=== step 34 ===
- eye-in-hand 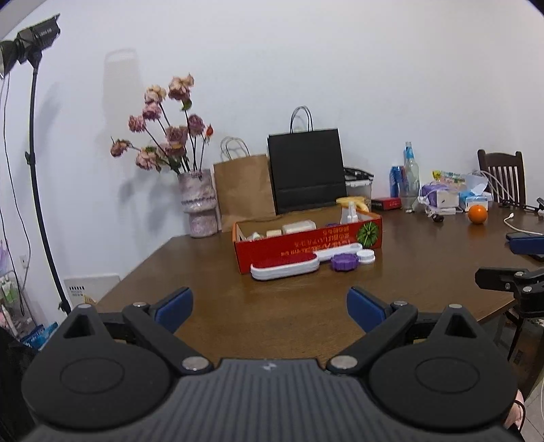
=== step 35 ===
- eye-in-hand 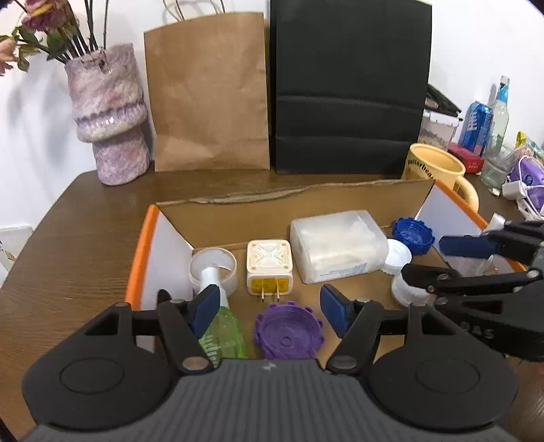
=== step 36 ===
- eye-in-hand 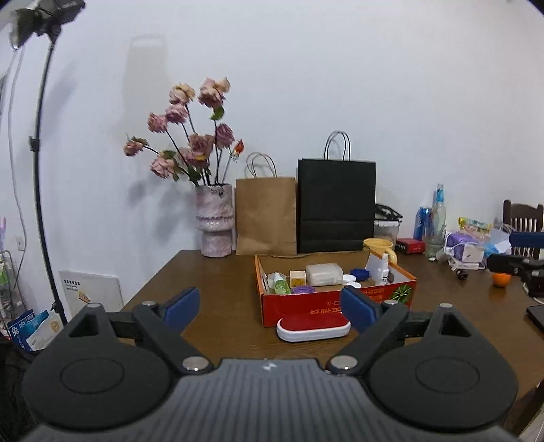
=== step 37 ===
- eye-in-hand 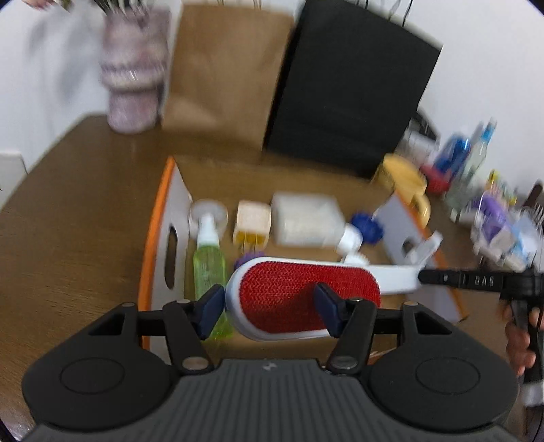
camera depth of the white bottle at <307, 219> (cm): 30.9
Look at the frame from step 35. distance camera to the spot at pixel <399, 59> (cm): 29.0
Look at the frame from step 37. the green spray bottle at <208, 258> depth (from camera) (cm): 23.4
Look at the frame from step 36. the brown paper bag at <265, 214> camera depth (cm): 86.0
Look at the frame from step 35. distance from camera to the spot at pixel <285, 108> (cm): 34.7
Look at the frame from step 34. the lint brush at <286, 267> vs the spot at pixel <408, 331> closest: spot at pixel <408, 331>
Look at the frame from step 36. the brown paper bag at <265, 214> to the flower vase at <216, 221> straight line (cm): 16.6
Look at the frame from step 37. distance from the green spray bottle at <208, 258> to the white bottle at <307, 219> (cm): 13.4
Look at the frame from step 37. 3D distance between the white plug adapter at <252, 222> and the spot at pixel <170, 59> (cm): 37.0
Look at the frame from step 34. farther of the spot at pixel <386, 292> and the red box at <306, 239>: red box at <306, 239>
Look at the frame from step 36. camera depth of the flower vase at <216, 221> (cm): 80.8
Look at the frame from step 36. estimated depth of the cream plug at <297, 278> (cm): 60.4
